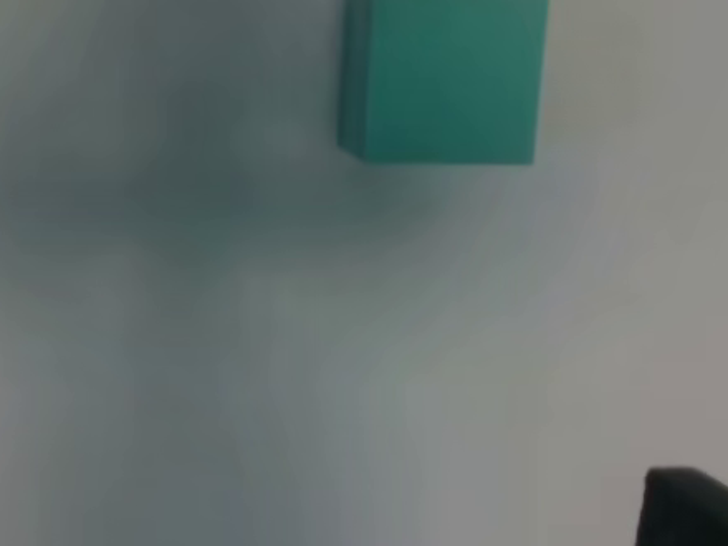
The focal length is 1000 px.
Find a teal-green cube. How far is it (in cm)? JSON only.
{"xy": [440, 86], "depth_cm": 23.1}
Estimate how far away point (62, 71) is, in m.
0.255
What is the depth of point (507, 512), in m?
0.284
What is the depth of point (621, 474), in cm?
28.4
